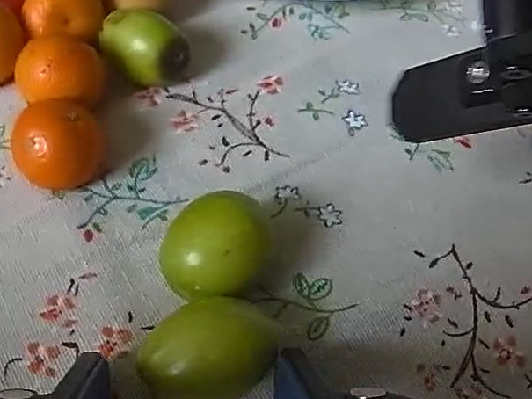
If an object at the centre and the orange at <55, 142> were listed from left to right, would the orange at <55, 142> be listed before or after the centre object?
Answer:
before
Would the orange at <55, 142> be cut away before the middle if you cropped the photo bit by bit from its right side?
Answer:
no
